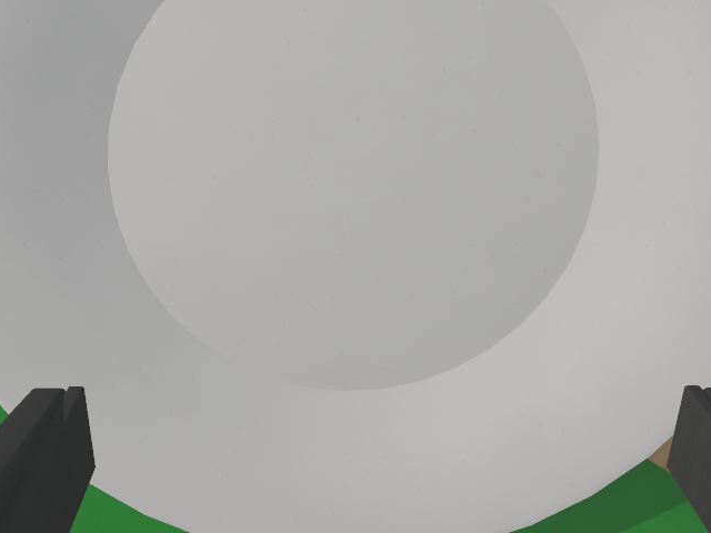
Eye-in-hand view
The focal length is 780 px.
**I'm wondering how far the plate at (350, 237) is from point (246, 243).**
3 cm

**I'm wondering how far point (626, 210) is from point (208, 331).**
12 cm

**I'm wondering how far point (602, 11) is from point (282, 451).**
15 cm

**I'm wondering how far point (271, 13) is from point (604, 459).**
16 cm

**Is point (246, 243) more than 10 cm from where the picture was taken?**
yep

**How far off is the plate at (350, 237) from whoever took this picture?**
22 cm

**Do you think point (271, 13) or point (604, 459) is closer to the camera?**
point (271, 13)

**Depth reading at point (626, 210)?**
22 cm

